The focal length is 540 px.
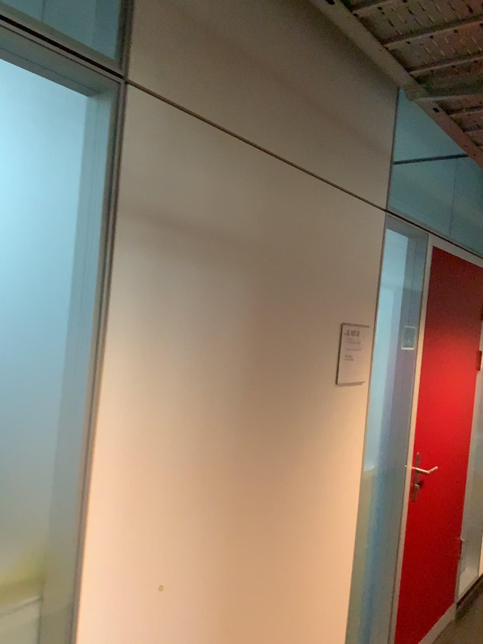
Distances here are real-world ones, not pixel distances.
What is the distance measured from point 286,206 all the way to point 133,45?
2.04ft

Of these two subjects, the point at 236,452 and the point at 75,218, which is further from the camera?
the point at 236,452

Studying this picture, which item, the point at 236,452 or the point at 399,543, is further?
the point at 399,543

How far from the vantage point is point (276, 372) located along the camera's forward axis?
61.8 inches

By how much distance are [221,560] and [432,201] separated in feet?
10.9

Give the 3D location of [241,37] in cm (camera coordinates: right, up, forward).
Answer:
(0, 69, 134)

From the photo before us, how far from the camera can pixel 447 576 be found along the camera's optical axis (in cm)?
311

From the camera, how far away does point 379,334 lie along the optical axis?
7.82 feet

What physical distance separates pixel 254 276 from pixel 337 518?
1025 millimetres

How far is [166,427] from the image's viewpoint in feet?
4.06

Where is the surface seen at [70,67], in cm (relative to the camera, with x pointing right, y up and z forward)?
(-32, 46, 100)

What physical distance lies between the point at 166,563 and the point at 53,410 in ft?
1.52

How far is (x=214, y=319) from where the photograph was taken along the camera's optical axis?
4.40 ft

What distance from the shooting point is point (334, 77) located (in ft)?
5.58

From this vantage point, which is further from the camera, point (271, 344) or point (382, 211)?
point (382, 211)

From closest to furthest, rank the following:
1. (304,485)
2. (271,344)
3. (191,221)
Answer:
(191,221), (271,344), (304,485)

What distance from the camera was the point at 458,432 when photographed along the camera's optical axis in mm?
2920

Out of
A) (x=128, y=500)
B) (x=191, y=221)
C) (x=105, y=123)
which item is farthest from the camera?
(x=191, y=221)

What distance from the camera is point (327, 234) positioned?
68.9 inches

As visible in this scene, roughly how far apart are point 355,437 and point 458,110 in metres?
1.17

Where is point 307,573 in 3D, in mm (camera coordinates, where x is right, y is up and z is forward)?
(222, -866, 1797)

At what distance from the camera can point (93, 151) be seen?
1.09m

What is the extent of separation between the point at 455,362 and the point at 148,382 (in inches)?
81.7
